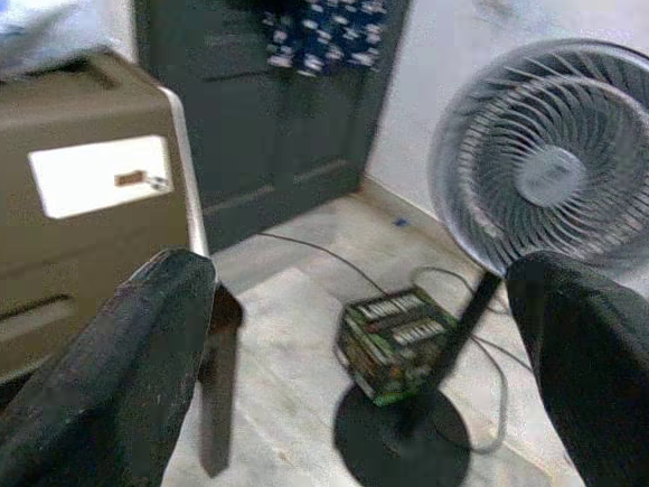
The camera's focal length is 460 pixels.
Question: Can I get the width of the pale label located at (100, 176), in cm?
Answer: 5.1 centimeters

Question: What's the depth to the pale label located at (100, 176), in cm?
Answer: 35.9 centimeters

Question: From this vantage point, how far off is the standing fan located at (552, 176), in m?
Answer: 0.460 meters

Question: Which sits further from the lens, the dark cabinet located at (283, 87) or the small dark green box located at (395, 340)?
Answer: the dark cabinet

